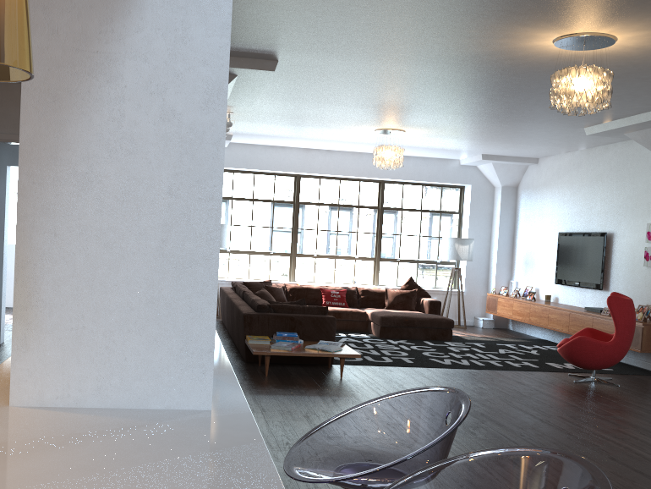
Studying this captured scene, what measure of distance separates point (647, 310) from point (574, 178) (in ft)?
10.0

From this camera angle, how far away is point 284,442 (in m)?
5.12

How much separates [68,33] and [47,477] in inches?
50.7

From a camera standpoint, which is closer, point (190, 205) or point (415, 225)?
point (190, 205)

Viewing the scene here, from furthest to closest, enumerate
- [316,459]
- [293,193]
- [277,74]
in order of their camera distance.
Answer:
[293,193] → [277,74] → [316,459]

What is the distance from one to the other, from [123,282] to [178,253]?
0.61 ft

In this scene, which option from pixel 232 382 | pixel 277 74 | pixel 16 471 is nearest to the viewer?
pixel 16 471

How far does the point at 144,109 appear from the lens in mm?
2236

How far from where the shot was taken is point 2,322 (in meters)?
8.54

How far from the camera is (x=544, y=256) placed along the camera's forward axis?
12.5m

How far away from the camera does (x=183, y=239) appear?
2.26 meters

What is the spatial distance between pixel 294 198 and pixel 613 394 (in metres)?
7.15

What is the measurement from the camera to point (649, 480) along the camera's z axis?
482 centimetres

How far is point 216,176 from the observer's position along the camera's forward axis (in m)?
2.28

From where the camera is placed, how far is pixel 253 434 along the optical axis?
2040 millimetres

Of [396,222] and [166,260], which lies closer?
[166,260]

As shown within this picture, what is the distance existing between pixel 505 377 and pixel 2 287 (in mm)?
5791

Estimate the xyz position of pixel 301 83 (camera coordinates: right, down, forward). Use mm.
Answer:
(-250, -1643, 7733)

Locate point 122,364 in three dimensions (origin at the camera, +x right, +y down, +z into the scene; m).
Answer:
(-0.62, 0.36, 2.23)

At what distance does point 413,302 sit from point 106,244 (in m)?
10.3

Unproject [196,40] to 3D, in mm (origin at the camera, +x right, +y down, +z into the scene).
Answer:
(-388, -613, 2264)

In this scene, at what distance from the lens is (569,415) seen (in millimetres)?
6589

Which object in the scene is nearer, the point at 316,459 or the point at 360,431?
the point at 316,459
